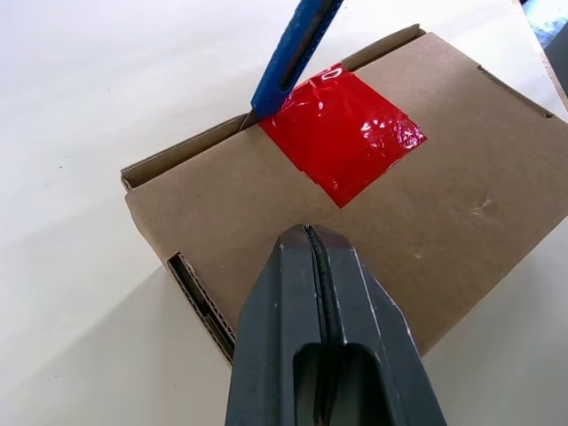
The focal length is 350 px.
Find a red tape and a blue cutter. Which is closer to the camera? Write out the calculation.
Red tape: at (340, 132), depth: about 12.9 cm
Blue cutter: at (312, 18), depth: about 9.7 cm
Depths: 9.7 < 12.9
Answer: blue cutter
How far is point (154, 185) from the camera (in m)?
0.110
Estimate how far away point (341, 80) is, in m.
0.141
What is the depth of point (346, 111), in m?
0.134
